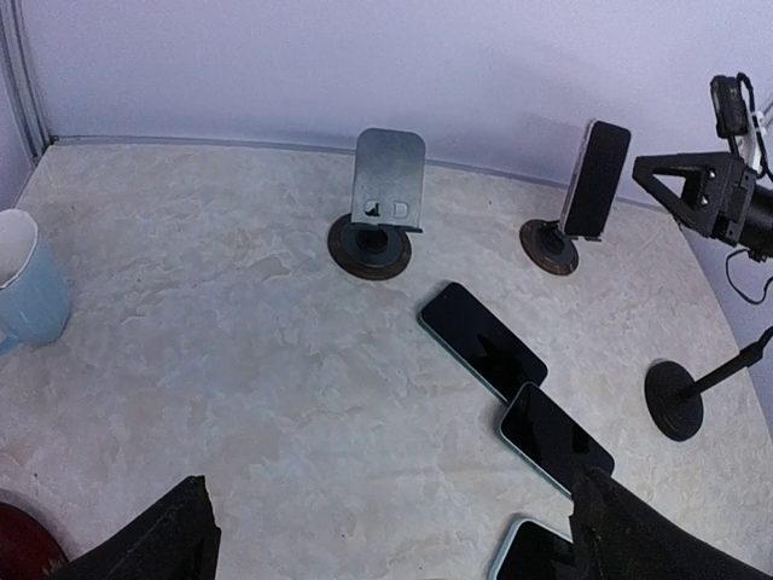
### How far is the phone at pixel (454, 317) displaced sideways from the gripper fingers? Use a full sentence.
For the fingers to line up with the phone at pixel (454, 317), the hand should shift 2.7 inches to the right.

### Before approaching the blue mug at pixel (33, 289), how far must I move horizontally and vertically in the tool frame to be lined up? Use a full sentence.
The alignment correction needed for the blue mug at pixel (33, 289) in the end effector's frame is 10.7 inches to the left and 0.8 inches down.

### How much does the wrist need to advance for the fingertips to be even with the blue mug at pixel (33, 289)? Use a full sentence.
Counting only the direction the gripper points, the blue mug at pixel (33, 289) is ahead of the jaw tips by 6.4 inches.

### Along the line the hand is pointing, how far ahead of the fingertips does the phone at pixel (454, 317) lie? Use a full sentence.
Looking down the gripper's axis, the fingertips are behind the phone at pixel (454, 317) by 12.6 inches.

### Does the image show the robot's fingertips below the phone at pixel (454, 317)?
Yes.

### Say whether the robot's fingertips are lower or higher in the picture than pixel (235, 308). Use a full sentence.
The robot's fingertips are lower in the picture.

